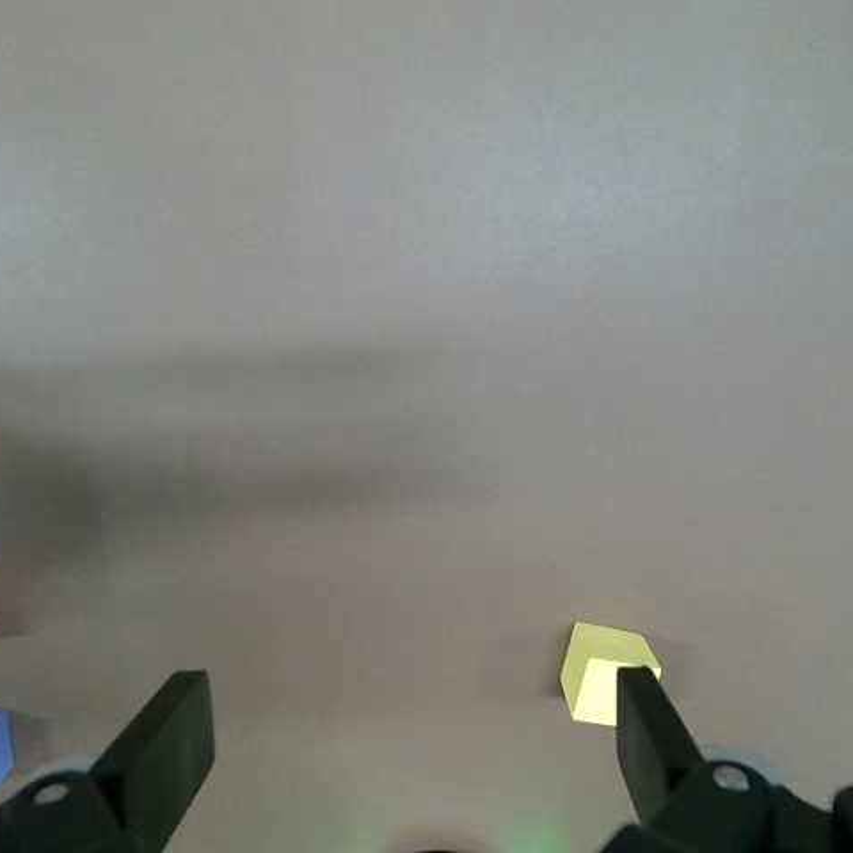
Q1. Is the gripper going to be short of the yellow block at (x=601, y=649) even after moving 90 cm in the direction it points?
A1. Nope

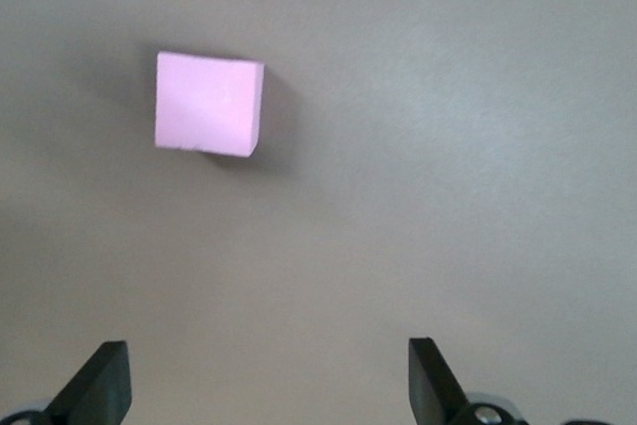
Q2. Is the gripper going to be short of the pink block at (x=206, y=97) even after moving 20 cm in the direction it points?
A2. Nope

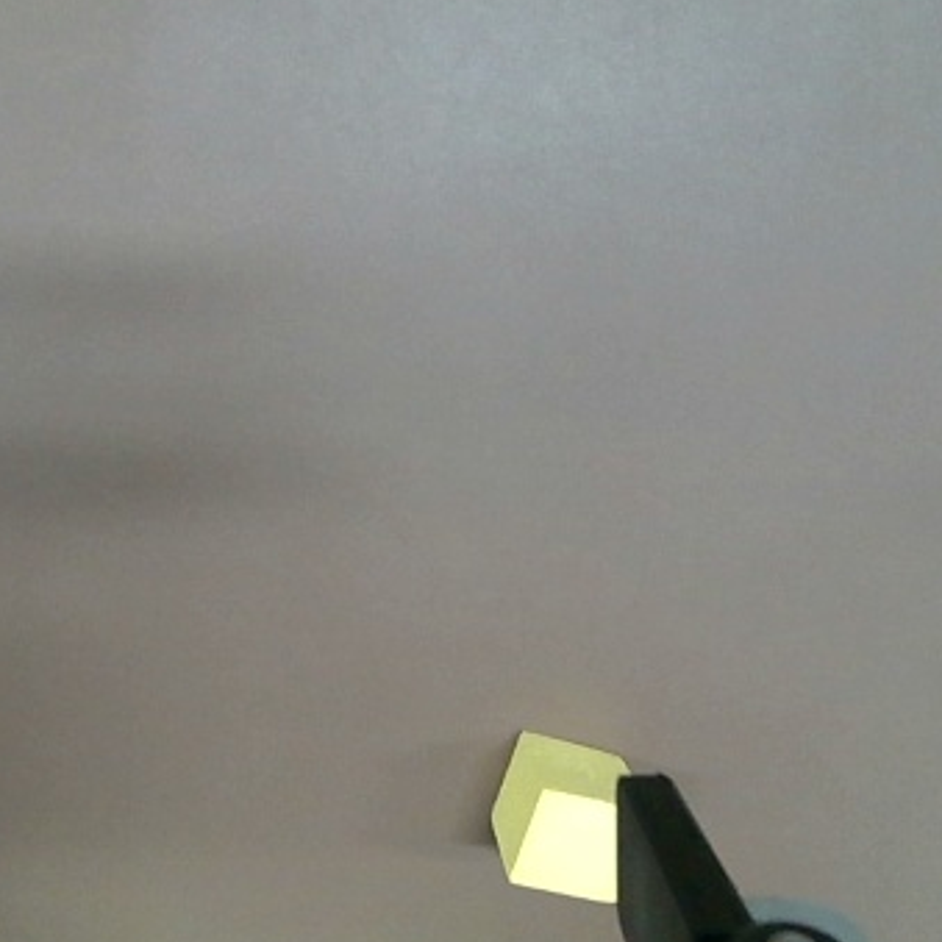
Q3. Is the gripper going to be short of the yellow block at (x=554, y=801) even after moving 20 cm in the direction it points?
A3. Yep

